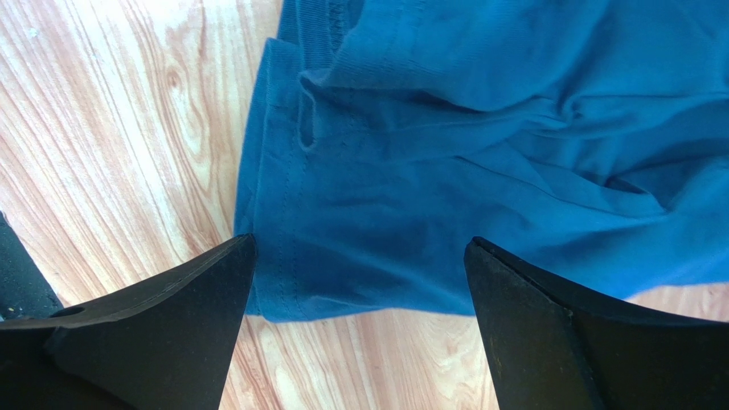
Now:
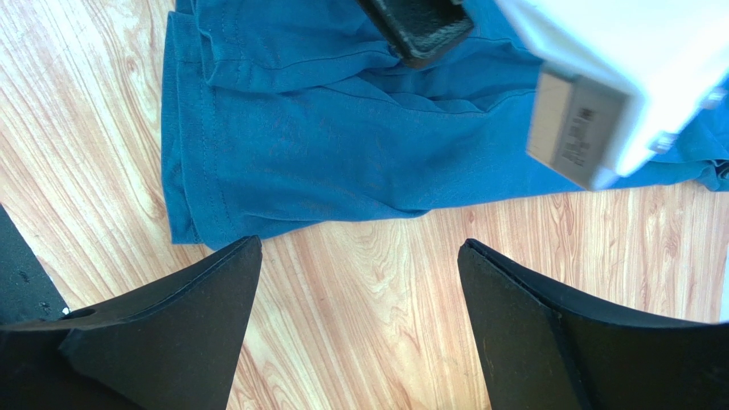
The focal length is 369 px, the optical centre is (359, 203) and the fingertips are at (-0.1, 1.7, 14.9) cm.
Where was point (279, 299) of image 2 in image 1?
[326, 362]
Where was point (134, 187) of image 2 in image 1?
[167, 229]
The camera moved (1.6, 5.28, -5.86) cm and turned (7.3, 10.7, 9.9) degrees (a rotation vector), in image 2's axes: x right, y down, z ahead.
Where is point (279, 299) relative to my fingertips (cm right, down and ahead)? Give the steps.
Same point in image 1: (326, 362)
Lens distortion: small
Without the rotation = (326, 362) rotated by (-7.3, -10.7, -9.9) degrees = (285, 437)
Disparity in y = 437 - 299 = 138 px
Pixels from centre = 437 - 203 = 234 px
Depth = (focal length * move down - pixels from centre * move ahead) / disparity = (369 * 5.28 - 234 * (-5.86)) / 138 = (1948.32 - (-1371.24)) / 138 = 3319.56 / 138 = 24.1 cm
Right of the camera = (x - centre x) * depth / focal length = (279 - 359) * 24.1 / 369 = -5.2 cm
Down from the camera = (y - centre y) * depth / focal length = (299 - 203) * 24.1 / 369 = 6.3 cm
From the fingertips = (right, down, depth) - fingertips = (-5.2, 6.3, 24.1) - (-0.1, 1.7, 14.9) = (-5.1, 4.6, 9.2) cm
Between the fingers? no
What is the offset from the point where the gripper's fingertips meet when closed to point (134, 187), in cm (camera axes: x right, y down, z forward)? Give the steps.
Same point in image 1: (167, 229)
Lens distortion: small
Without the rotation = (167, 229) rotated by (-7.3, -10.7, -9.9) degrees = (76, 328)
Disparity in y = 328 - 187 = 141 px
Pixels from centre = 328 - 203 = 125 px
Depth = (focal length * move down - pixels from centre * move ahead) / disparity = (369 * 5.28 - 125 * (-5.86)) / 141 = (1948.32 - (-732.5)) / 141 = 2680.82 / 141 = 19.0 cm
Right of the camera ≈ -11.8 cm
Down from the camera ≈ -0.8 cm
From the fingertips = (right, down, depth) - fingertips = (-11.8, -0.8, 19.0) - (-0.1, 1.7, 14.9) = (-11.7, -2.5, 4.1) cm
Between the fingers? no
